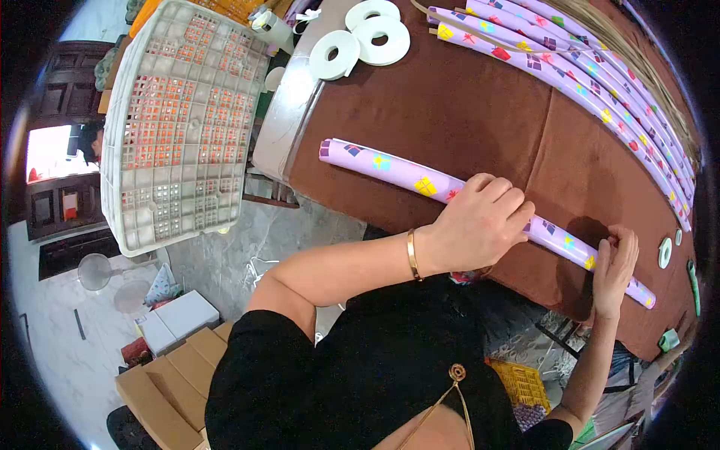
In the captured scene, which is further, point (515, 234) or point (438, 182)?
point (438, 182)

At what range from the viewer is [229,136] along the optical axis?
572 mm

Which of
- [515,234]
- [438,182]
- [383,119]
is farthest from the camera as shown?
[383,119]

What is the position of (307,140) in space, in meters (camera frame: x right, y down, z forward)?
(-0.075, -0.119, 0.306)

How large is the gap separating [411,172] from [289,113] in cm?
20.5

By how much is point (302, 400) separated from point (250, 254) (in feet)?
4.201

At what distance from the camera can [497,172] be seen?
23.6cm

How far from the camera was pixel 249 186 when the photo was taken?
1.279 m

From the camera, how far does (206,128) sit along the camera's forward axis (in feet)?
1.585

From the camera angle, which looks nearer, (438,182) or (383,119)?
(438,182)

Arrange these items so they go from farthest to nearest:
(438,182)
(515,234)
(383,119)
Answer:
(383,119) → (438,182) → (515,234)

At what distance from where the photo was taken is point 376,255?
25.4 cm

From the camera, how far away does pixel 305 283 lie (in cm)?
27.3

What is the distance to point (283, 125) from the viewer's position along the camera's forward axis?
1.025 feet

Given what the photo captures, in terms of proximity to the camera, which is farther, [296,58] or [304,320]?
[296,58]

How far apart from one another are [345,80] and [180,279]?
8.527 feet

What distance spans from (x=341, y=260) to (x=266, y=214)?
45.23 inches

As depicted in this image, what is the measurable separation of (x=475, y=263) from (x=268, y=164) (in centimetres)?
31.8

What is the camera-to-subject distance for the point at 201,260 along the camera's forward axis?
5.497 ft

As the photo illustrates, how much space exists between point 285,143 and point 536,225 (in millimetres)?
354

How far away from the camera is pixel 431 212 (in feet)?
0.892

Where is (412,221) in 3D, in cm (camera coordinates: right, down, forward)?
(6.6, -0.3, 28.2)

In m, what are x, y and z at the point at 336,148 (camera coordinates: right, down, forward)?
(-0.028, -0.091, 0.268)
